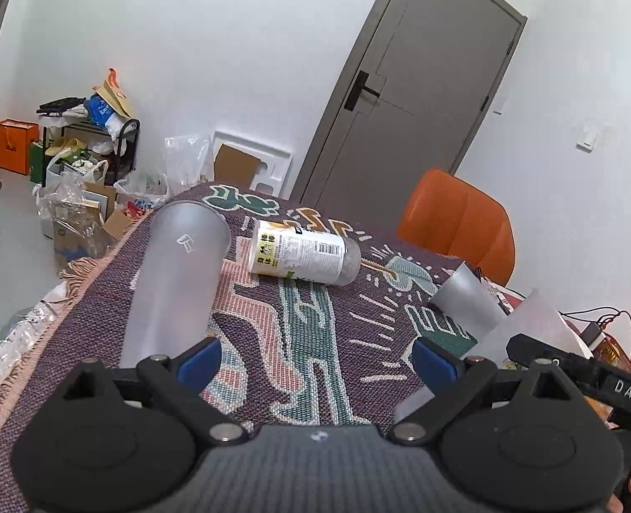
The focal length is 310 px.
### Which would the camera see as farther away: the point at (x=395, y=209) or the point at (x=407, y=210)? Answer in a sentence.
Comparing how far the point at (x=395, y=209) and the point at (x=407, y=210) are from the camera, the farther is the point at (x=395, y=209).

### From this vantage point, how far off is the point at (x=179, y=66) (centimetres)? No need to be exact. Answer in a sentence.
The distance between the camera and the point at (x=179, y=66) comes out to 138 cm.

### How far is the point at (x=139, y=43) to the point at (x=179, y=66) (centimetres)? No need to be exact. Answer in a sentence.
Between the point at (x=139, y=43) and the point at (x=179, y=66), the distance is 32 cm.

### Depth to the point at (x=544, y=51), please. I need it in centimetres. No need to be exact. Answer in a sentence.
In this image, the depth of the point at (x=544, y=51) is roughly 109 cm.

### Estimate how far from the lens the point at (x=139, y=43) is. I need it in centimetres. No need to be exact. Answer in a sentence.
From the lens, the point at (x=139, y=43) is about 125 cm away.

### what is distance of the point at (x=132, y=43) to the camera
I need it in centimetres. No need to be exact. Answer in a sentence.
Looking through the camera, the point at (x=132, y=43) is about 124 cm away.

